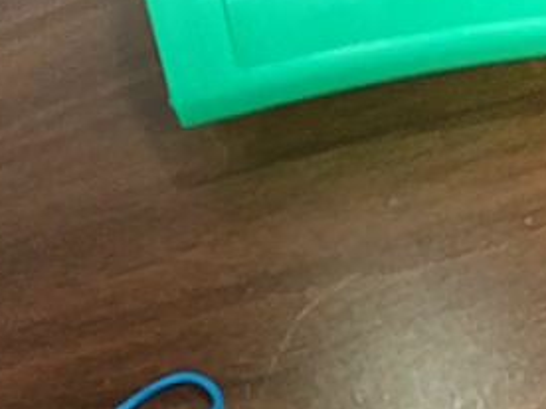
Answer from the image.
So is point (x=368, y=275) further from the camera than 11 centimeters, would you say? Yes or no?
Yes.
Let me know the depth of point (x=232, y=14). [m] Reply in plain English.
Along the camera's viewing axis, point (x=232, y=14) is 0.136 meters out.
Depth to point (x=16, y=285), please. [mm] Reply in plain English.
From the viewpoint of this photo, point (x=16, y=285) is 160 millimeters away.
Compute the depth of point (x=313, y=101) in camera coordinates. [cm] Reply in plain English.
The z-distance from the camera to point (x=313, y=101) is 17.6 centimeters.
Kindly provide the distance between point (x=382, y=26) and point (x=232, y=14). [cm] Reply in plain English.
Straight-line distance, point (x=382, y=26) to point (x=232, y=14): 3.3 centimeters.
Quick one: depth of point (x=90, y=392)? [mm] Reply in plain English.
The camera sees point (x=90, y=392) at a depth of 146 millimeters.
